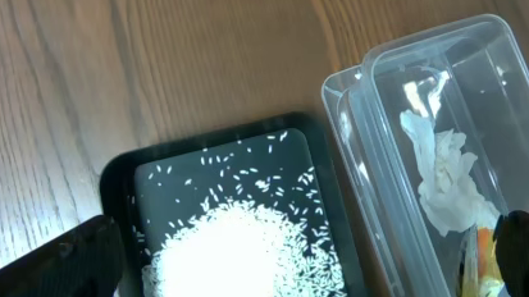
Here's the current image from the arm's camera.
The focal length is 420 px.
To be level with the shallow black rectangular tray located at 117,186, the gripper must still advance 21.2 cm.
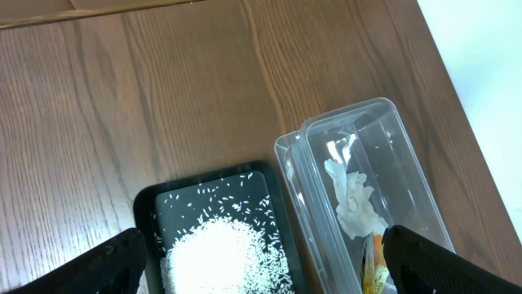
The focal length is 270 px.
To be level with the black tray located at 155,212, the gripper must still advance 21.6 cm.
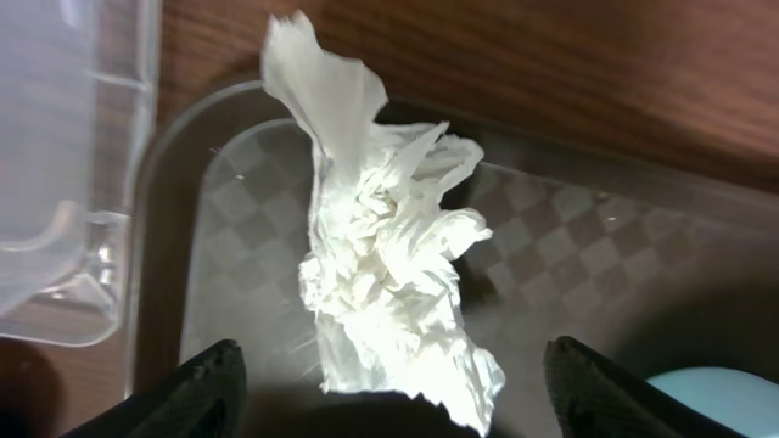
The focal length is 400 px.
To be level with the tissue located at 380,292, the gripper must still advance 3.1 cm.
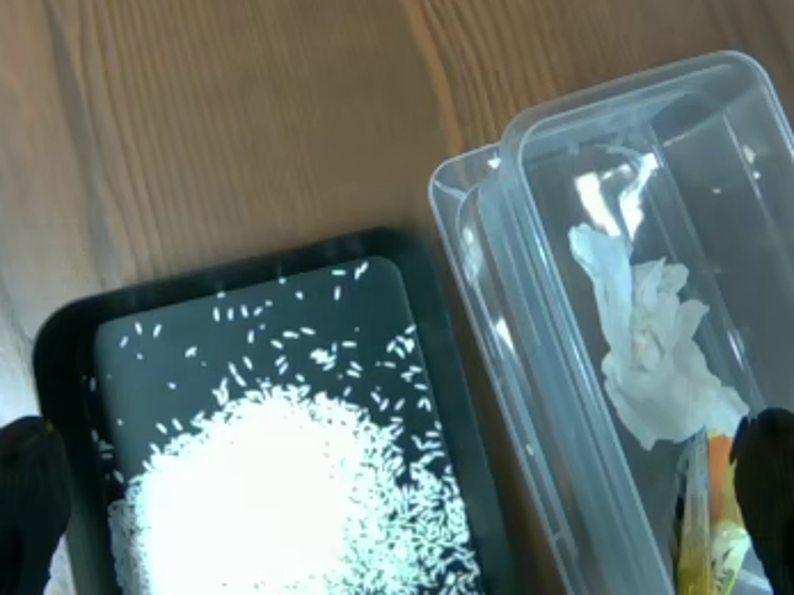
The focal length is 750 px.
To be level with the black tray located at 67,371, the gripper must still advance 21.3 cm.
